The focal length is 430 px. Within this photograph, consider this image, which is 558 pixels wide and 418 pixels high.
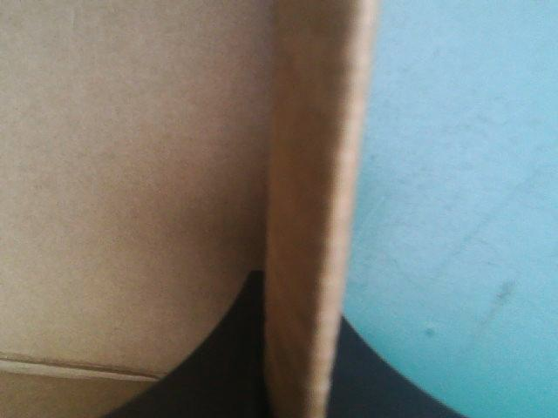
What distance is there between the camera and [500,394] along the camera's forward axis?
207mm

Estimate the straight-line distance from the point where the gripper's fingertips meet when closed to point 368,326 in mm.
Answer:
94

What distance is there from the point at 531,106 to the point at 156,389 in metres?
0.18

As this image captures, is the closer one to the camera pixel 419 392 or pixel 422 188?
pixel 419 392

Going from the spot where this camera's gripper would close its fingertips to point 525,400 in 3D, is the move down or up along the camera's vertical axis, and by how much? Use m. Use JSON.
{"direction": "down", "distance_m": 0.069}

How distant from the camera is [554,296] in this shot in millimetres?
196

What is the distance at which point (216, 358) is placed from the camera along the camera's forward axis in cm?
7.6

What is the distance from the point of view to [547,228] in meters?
0.19

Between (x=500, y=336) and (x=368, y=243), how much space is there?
7.7 centimetres

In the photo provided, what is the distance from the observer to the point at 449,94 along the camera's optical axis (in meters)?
0.18

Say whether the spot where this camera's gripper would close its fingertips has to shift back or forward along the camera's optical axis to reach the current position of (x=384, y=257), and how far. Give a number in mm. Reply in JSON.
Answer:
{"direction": "forward", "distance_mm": 71}

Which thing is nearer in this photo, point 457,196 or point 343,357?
point 343,357

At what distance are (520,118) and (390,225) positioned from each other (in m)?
0.07

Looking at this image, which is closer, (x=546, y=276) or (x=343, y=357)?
(x=343, y=357)

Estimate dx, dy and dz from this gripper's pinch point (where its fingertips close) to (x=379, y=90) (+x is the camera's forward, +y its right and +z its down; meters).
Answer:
(0.054, 0.040, -0.073)

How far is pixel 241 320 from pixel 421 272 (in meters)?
0.13

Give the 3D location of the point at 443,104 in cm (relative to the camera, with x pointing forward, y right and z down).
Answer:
(17.8, 6.8, -3.4)

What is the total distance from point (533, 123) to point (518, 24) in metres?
0.04

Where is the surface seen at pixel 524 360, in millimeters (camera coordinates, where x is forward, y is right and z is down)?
(204, 115, 81)

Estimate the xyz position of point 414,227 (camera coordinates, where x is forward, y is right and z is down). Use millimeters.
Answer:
(190, 60, 17)

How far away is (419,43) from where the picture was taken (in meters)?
0.17

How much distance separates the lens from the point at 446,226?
19.0 centimetres

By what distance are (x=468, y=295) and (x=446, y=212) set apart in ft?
0.14

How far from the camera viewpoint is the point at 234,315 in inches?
3.63

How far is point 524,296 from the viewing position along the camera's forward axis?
19.6cm
